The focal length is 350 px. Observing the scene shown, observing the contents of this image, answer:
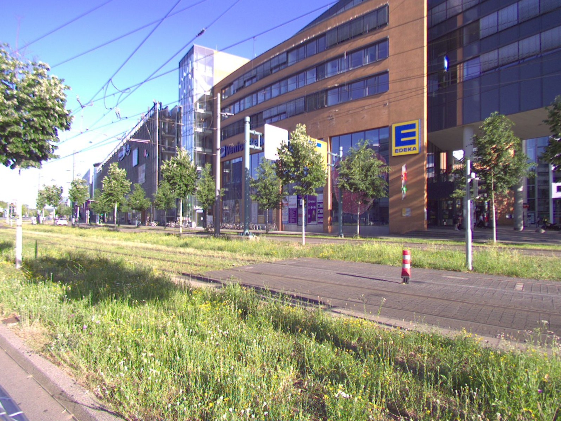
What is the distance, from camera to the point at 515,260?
40.9 ft

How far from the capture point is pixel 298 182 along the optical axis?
702 inches

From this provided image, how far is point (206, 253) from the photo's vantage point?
1632 cm

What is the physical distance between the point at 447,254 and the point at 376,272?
4.67 meters

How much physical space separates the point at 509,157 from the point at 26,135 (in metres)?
24.9

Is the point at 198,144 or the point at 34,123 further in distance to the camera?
the point at 198,144

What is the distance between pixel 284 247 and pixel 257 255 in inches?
112

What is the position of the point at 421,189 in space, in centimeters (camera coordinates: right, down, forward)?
(1274, -183, 3228)

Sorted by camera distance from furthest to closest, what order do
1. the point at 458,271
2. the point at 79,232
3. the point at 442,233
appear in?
the point at 79,232 → the point at 442,233 → the point at 458,271

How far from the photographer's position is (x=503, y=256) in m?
13.3

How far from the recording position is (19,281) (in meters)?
6.52

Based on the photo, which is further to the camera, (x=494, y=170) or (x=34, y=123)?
(x=494, y=170)

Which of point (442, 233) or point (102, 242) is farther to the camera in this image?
point (442, 233)

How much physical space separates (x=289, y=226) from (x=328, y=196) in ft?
22.8

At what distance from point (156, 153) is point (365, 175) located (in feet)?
179

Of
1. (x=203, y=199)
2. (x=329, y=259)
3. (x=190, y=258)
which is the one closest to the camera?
(x=329, y=259)

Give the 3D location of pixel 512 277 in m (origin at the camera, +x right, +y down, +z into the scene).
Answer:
(6.50, 1.84, 10.14)

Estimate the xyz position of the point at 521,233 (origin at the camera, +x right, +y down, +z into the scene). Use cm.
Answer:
(2170, 201, 3251)

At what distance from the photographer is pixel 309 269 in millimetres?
11192

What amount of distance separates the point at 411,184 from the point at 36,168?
3040 cm

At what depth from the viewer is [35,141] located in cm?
835

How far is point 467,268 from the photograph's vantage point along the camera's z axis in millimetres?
11172

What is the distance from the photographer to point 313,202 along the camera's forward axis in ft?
133
